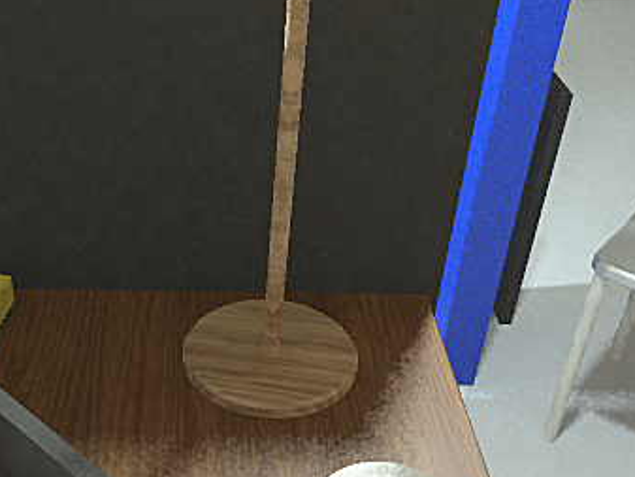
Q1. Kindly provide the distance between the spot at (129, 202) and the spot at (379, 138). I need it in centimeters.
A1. 19.7 centimeters.

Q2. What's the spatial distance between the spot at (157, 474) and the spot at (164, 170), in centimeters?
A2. 23.6 centimeters.

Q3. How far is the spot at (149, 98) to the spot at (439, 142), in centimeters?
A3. 21.8 centimeters.

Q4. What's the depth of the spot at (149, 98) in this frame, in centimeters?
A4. 67.0 centimeters.

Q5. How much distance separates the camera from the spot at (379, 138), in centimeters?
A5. 70.8 centimeters.

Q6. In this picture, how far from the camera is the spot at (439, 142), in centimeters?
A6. 71.6 centimeters.

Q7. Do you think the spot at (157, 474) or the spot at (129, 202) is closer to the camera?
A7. The spot at (157, 474).

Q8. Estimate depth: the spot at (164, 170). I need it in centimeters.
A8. 70.1 centimeters.

